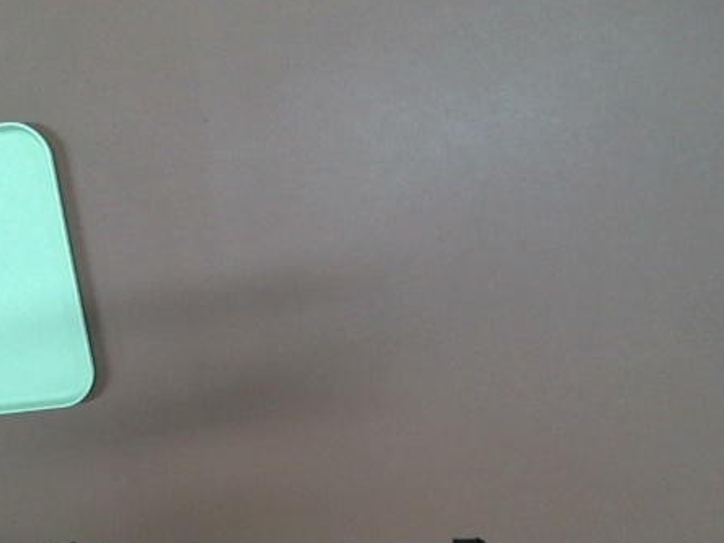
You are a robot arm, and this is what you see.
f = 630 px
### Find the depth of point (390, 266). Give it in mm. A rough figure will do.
572 mm or so.

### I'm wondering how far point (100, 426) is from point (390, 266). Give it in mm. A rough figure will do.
318 mm

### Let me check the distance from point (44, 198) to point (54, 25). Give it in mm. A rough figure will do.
It's about 149 mm.

